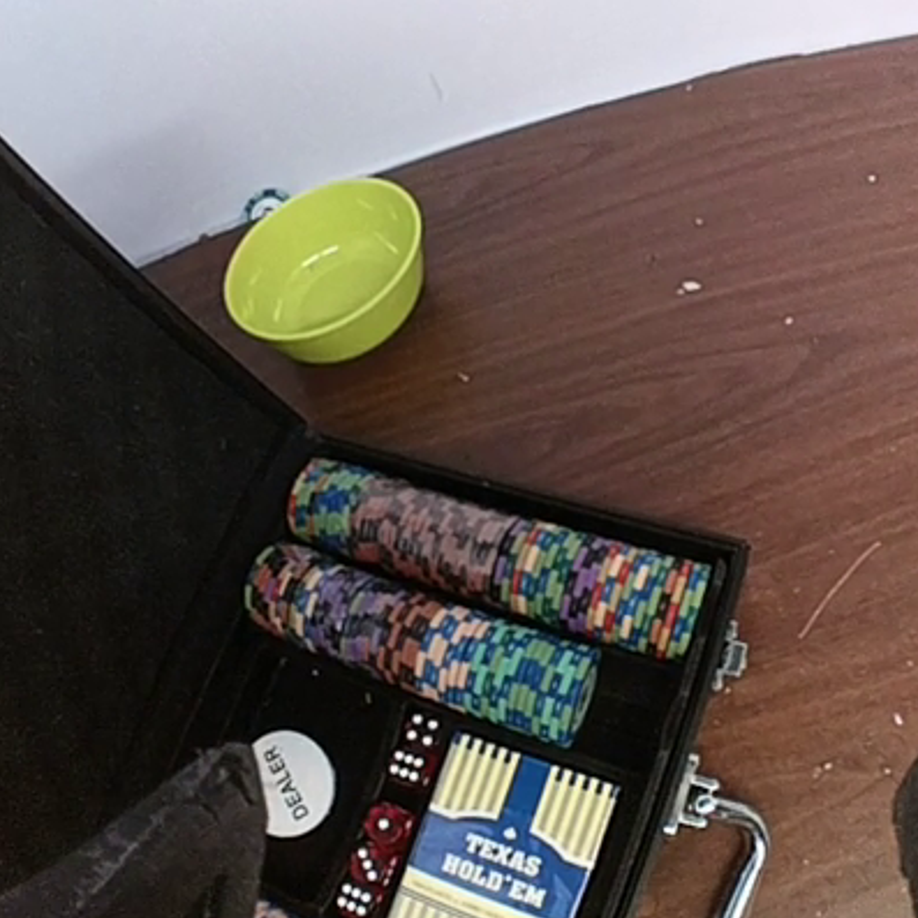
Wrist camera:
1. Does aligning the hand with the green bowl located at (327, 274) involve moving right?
no
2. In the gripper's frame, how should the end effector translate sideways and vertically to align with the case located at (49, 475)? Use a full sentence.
The gripper should go 20.7 cm to the left and 4.5 cm down.
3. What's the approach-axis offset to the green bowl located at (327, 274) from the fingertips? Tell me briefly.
About 35.6 cm.
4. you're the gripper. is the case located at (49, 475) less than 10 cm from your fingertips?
no
